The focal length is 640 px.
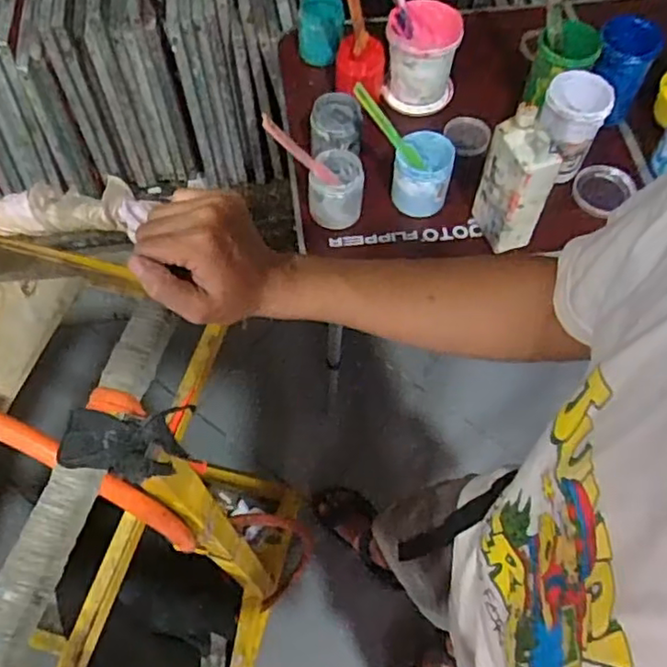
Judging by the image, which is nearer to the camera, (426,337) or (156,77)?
(426,337)

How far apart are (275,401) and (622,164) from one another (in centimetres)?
90.1

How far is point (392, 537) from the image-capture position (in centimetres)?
90.3

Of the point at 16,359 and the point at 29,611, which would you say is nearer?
the point at 29,611

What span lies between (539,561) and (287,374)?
3.874ft

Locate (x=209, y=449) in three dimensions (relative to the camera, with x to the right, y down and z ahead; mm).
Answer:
(-294, 276, 1517)

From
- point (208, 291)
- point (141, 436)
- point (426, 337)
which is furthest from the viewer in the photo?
point (426, 337)

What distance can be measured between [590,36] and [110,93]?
1.060m

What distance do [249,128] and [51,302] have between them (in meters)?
1.142

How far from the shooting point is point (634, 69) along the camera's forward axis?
0.987m

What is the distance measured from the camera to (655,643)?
23.8 cm

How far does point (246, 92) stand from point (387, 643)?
1.291m

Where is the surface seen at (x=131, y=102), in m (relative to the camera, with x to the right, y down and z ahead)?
(-0.490, -0.562, 1.550)

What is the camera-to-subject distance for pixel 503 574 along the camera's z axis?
0.454 m

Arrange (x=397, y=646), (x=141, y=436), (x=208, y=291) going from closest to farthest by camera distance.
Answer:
(x=141, y=436) < (x=208, y=291) < (x=397, y=646)

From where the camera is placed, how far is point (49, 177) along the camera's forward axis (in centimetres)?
164.5

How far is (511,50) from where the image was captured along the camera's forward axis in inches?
47.08

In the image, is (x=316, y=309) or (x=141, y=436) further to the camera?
(x=316, y=309)

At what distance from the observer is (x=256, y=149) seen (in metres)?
1.710

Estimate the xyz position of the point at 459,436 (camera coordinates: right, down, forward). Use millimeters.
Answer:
(312, 256, 1577)

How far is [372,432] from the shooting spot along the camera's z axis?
1.548 m

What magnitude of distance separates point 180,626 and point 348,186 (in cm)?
82.3

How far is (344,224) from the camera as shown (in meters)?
1.069
